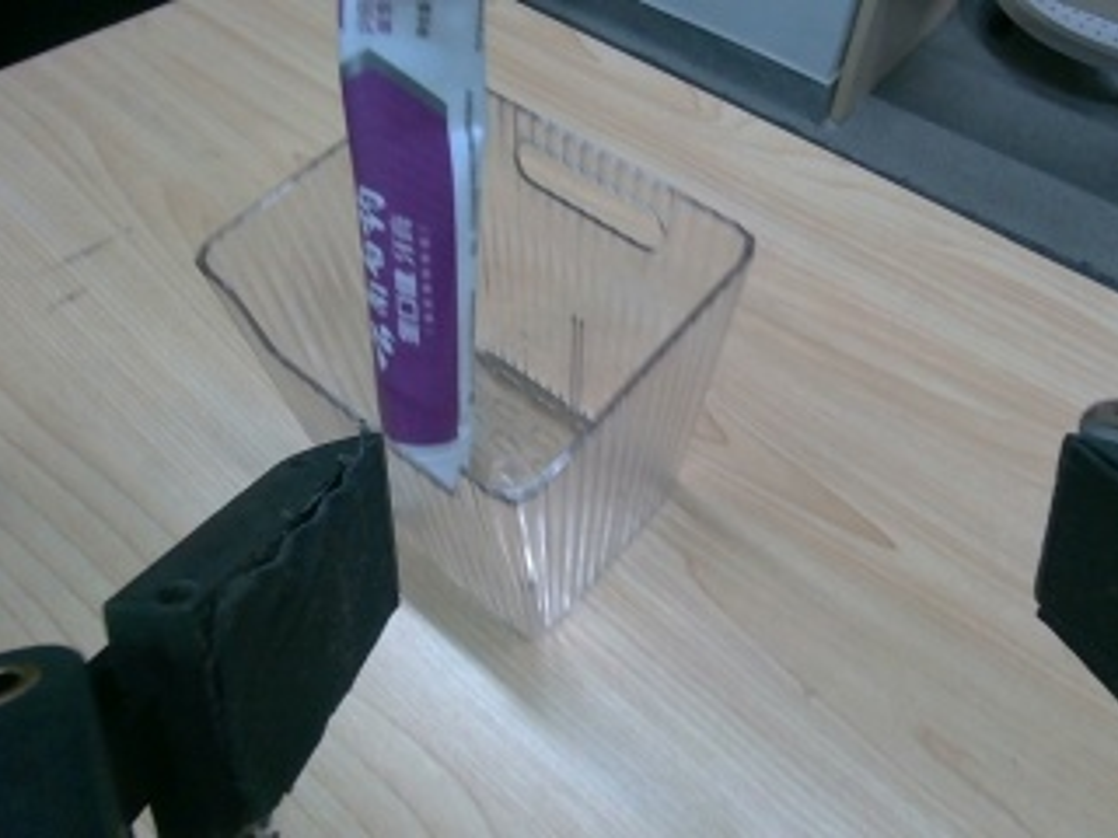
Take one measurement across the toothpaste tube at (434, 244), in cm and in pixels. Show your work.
Physical size ≈ 3.2 cm
Edge pixels: (361, 244), (476, 244)
Apparent size = 476 - 361 = 115 px
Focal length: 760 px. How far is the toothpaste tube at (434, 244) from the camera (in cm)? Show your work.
Depth = focal length · physical size / apparent size = 760 · 3.2 / 115 = 21.1 cm
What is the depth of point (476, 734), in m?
0.224
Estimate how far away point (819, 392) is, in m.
0.308
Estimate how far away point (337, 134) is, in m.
0.379
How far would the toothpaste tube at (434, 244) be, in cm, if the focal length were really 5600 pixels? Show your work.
Depth = focal length · physical size / apparent size = 5600 · 3.2 / 115 = 155.8 cm
